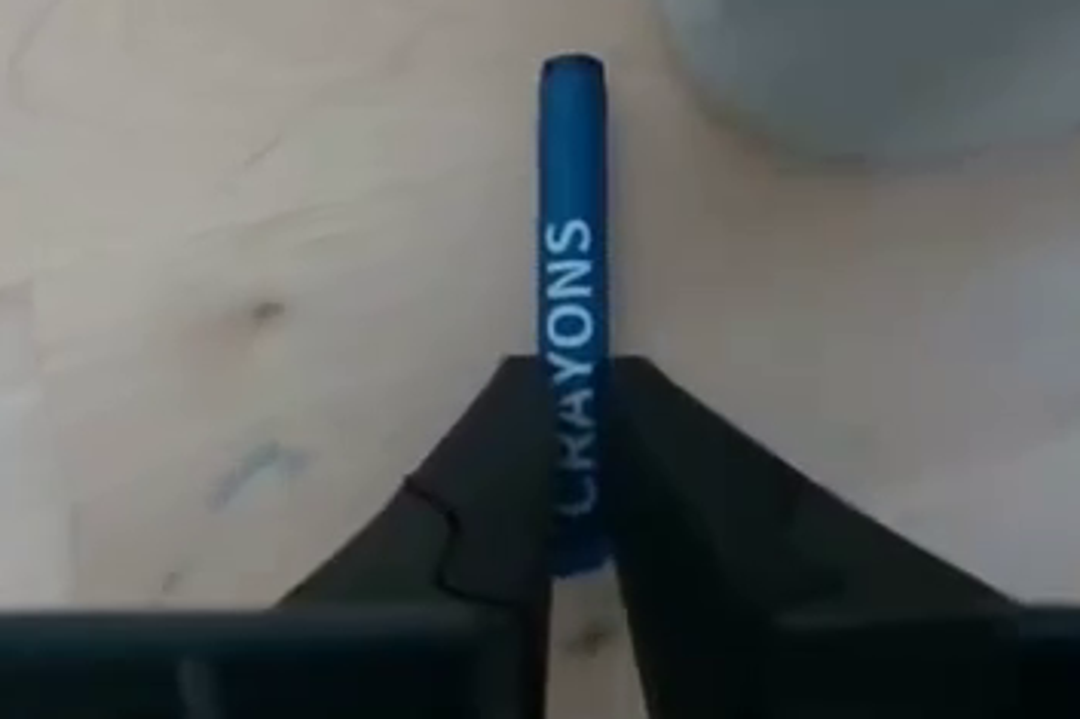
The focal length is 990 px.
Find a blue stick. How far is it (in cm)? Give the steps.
Location: (573, 276)
Edges: (573, 56), (573, 573)
Apparent size = 573 − 56 = 517 px
Real size ≈ 5.1 cm
Depth = focal length × real size / apparent size = 990 × 5.1 / 517 = 9.8 cm
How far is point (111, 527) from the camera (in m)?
0.099
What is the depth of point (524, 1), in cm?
11.0
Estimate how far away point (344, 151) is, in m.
0.107
